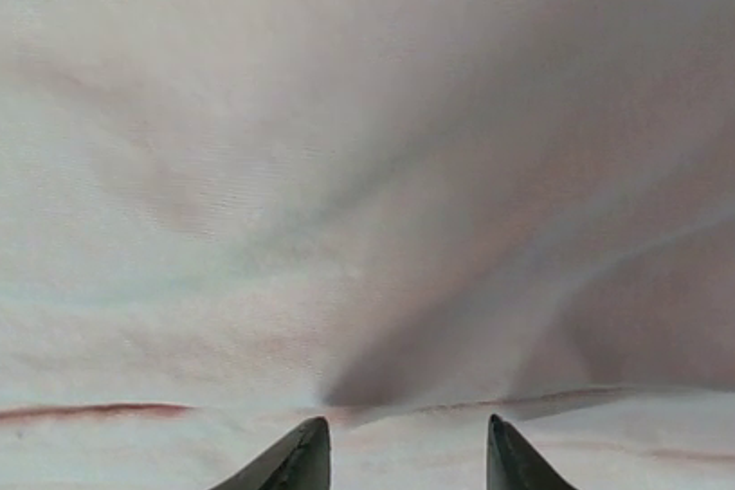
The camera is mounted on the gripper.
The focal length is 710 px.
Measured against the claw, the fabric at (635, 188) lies right.
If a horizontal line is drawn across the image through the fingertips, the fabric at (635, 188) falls above it.
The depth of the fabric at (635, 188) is 116 millimetres.
